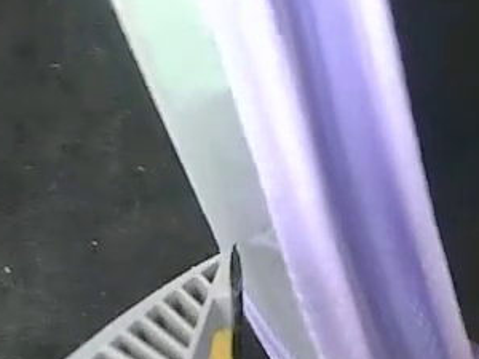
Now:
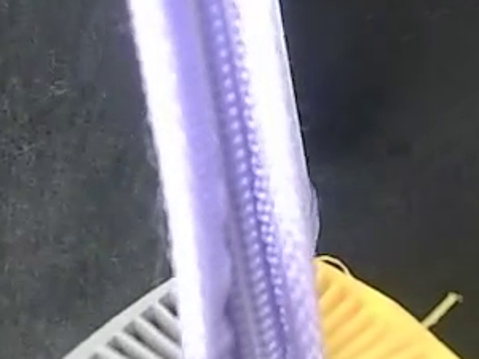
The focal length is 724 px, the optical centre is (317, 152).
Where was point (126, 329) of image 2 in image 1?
on the gripper
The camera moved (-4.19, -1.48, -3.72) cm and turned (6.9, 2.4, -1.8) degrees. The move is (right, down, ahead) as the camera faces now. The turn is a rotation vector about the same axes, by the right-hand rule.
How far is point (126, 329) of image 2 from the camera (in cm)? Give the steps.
In image 1: it moves with the camera, so can't triangulate
Estimated depth ≈ 11.0 cm
